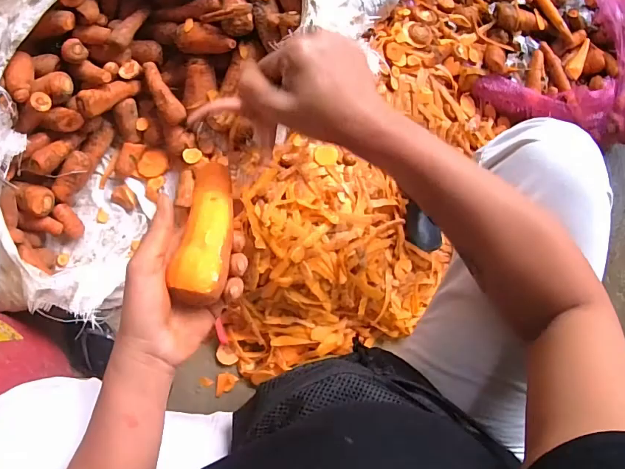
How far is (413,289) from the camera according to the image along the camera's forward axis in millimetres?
830

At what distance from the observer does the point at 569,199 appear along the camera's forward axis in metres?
0.334

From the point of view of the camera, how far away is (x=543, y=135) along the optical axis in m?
0.349

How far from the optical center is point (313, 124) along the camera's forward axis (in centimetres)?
31.1

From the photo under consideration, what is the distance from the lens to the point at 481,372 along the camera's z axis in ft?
1.231

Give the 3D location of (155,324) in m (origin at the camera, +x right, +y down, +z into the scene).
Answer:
(-0.109, 0.062, 0.298)

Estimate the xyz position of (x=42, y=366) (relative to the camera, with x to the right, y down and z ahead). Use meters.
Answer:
(-0.442, 0.213, 0.627)

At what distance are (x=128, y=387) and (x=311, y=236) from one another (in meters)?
0.449

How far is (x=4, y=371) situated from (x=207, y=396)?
0.397 metres

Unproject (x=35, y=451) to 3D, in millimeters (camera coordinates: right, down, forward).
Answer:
(-231, 184, 300)

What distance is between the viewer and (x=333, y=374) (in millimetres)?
363

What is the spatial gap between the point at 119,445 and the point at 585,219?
42.0 cm

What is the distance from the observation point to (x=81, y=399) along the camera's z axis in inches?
13.79

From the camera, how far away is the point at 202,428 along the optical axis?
0.424 metres

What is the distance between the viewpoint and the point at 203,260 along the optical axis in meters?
0.305
